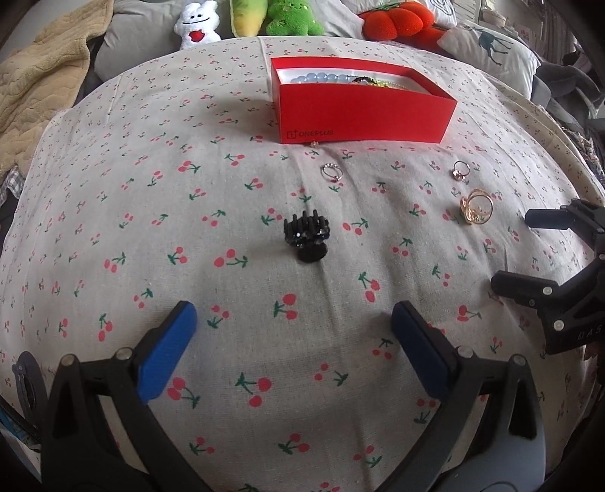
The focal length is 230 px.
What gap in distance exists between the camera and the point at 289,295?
0.112m

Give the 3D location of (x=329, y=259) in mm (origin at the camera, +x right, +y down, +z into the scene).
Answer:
(20, 11, 124)

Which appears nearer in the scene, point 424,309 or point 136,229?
point 424,309

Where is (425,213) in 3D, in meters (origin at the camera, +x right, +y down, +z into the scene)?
(0.093, -0.017, 0.142)

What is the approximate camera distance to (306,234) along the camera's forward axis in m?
0.117

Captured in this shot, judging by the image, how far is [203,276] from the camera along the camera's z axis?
0.118 meters

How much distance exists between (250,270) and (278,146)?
11.4 cm

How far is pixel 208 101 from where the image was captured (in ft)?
0.766

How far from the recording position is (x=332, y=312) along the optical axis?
0.347 feet

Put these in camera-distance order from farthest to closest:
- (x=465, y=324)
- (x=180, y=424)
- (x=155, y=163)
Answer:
(x=155, y=163) > (x=465, y=324) > (x=180, y=424)

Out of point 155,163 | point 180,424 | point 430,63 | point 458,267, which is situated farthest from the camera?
point 430,63

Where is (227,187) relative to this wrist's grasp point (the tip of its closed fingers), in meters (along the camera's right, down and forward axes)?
(-0.044, -0.070, 0.021)

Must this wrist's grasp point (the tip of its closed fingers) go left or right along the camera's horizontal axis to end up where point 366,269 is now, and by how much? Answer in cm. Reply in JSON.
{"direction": "right", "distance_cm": 4.0}

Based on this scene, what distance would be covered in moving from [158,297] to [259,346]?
0.062 metres

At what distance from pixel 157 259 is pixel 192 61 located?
1.291 ft

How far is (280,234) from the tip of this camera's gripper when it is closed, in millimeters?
37

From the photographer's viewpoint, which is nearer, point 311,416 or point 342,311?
point 311,416

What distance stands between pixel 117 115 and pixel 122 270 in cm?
33.6

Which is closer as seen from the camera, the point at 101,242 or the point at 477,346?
the point at 477,346

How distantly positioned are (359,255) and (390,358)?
5.9cm

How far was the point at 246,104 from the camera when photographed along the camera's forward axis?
225 mm

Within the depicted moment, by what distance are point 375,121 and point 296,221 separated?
5.22 inches

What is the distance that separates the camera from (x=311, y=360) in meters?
0.091

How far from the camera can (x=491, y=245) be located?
0.413 feet

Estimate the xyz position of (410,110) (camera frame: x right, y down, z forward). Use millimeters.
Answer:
(108, -117, 169)

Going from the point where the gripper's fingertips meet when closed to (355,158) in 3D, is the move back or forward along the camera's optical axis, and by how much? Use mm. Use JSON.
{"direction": "forward", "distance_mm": 45}

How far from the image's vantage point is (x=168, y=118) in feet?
0.732
